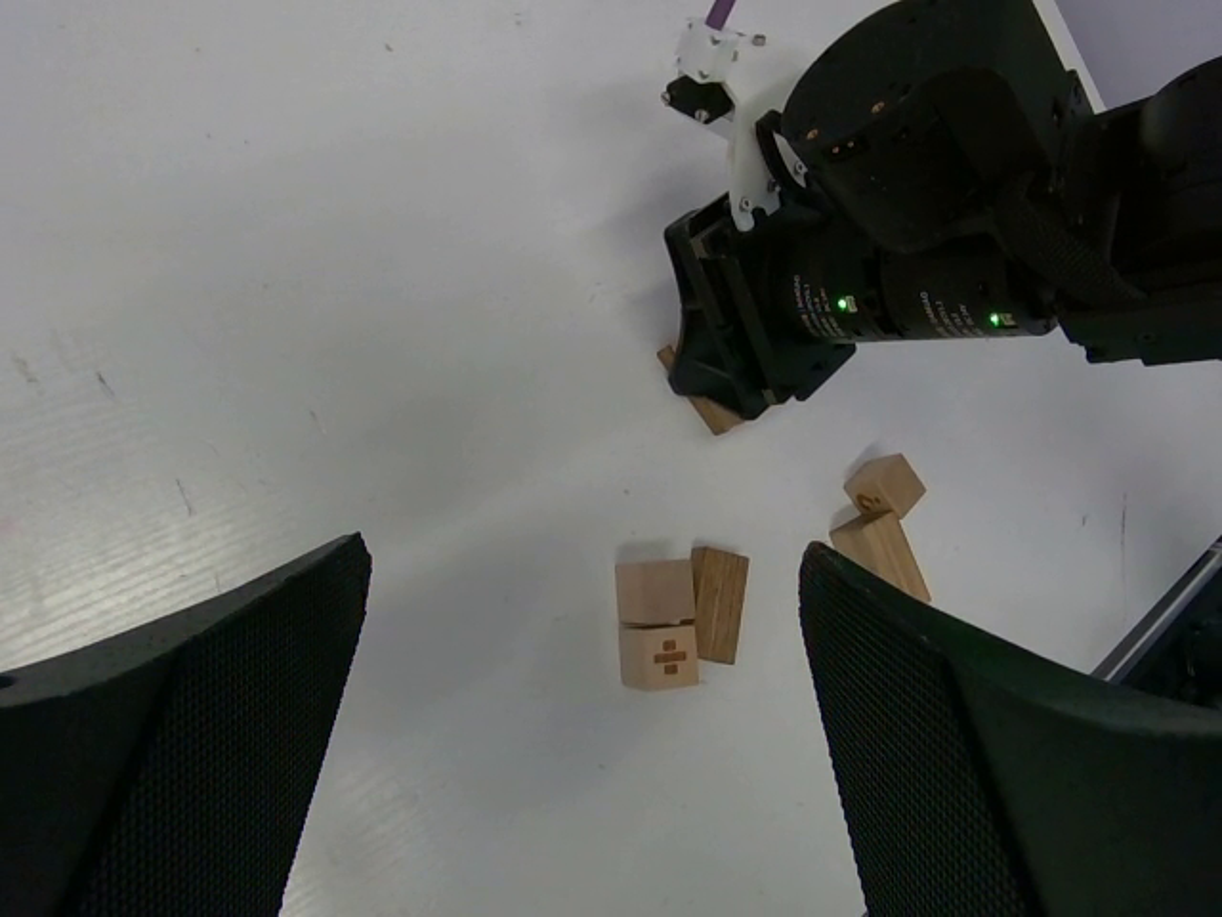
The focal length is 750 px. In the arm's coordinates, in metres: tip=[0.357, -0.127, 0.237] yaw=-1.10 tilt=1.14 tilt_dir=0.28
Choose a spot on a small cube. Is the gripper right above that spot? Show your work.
Small cube: at (884, 486)
Where the gripper would land: (413, 597)
Gap right in the picture ≈ 0.268 m
Gap up in the picture ≈ 0.073 m
Picture right, in the arm's axes = (cos(yaw), sin(yaw)) = (cos(-1.10), sin(-1.10)) = (0.454, -0.891)
Picture up, in the arm's axes = (-sin(yaw), cos(yaw)) = (0.891, 0.454)
Move = gap right · picture right + gap up · picture up = 0.268 · (0.454, -0.891) + 0.073 · (0.891, 0.454) = (0.187, -0.206) m
New position = tip + move = (0.357, -0.127) + (0.187, -0.206) = (0.544, -0.333) m
Distance to move = √(0.187² + (-0.206)²) = 0.278 m
Lined up (within 0.02 m)? 0.278 ≥ 0.02, so no
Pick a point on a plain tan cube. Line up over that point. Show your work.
Plain tan cube: at (659, 660)
Where the gripper would land: (413, 597)
Gap right in the picture ≈ 0.118 m
Gap up in the picture ≈ -0.028 m
Picture right, in the arm's axes = (cos(yaw), sin(yaw)) = (cos(-1.10), sin(-1.10)) = (0.454, -0.891)
Picture up, in the arm's axes = (-sin(yaw), cos(yaw)) = (0.891, 0.454)
Move = gap right · picture right + gap up · picture up = 0.118 · (0.454, -0.891) + (-0.028) · (0.891, 0.454) = (0.029, -0.118) m
New position = tip + move = (0.357, -0.127) + (0.029, -0.118) = (0.386, -0.245) m
Distance to move = √(0.029² + (-0.118)²) = 0.122 m
Lined up before moving (within 0.02 m)? 0.122 ≥ 0.02, so no
